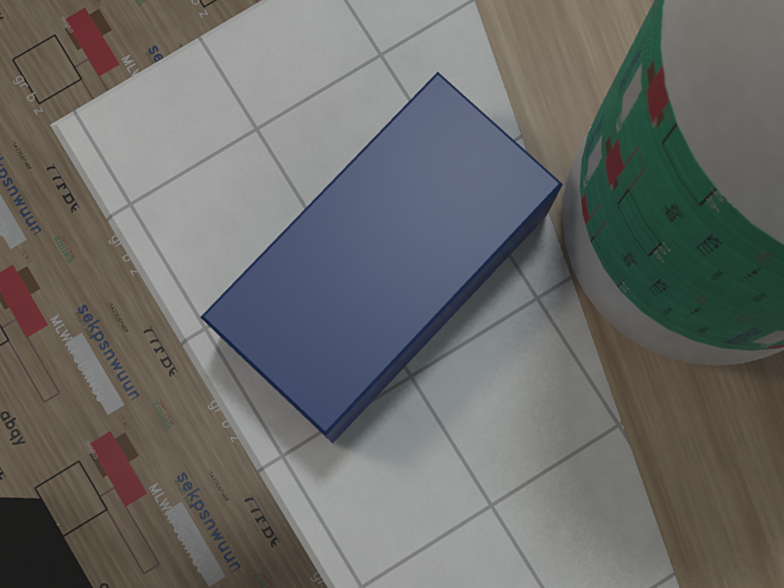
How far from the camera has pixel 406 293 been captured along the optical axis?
36.6 cm

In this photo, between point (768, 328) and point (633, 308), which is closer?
point (768, 328)

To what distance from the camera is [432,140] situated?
0.373 meters

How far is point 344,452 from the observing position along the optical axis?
403 mm

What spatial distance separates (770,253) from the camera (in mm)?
263

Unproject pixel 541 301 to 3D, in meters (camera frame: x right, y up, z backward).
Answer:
(0.044, -0.002, -0.410)

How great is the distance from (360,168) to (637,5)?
111 mm

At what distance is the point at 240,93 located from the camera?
0.420 metres

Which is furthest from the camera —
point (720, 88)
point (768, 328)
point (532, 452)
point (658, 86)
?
point (532, 452)

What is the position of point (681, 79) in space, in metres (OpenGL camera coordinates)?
(0.051, 0.038, -0.247)

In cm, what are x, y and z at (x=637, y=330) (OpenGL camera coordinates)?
(6.9, -1.0, -39.1)

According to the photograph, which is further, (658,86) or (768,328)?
(768,328)

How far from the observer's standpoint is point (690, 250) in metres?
0.295

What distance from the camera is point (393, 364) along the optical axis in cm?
36.4

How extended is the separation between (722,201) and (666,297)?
8.4cm

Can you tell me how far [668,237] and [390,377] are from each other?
114 millimetres

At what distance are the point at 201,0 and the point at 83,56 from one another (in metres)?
0.115

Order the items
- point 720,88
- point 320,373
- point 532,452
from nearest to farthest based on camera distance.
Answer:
point 720,88, point 320,373, point 532,452

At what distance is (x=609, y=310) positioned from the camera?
0.396 meters

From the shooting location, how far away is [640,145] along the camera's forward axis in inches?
11.39

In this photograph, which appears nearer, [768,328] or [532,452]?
[768,328]

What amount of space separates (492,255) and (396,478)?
76 mm

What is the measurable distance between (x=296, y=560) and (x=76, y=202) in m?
0.358
